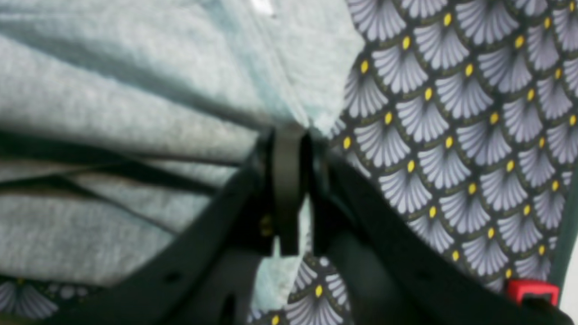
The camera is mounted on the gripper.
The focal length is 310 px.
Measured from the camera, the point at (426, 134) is 18 cm away.
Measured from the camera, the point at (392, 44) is 17 cm away.
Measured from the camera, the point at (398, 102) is 18 cm away.
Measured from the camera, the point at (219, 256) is 6 cm away.
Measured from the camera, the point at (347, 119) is 17 cm away.
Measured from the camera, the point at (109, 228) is 13 cm away.
